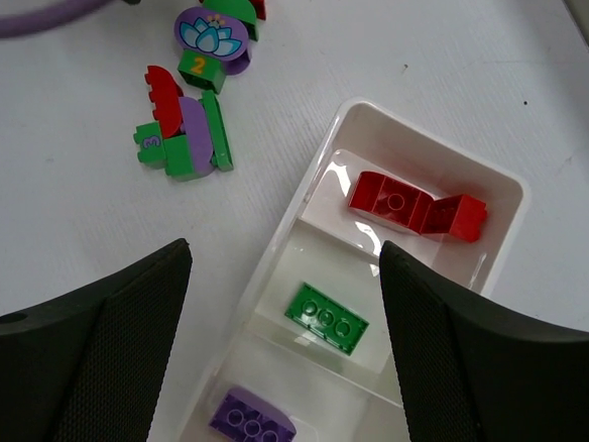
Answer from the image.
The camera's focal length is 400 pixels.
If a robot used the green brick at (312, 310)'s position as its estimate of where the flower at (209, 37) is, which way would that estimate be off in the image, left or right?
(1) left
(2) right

(2)

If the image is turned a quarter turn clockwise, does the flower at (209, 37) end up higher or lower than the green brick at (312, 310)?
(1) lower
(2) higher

(2)

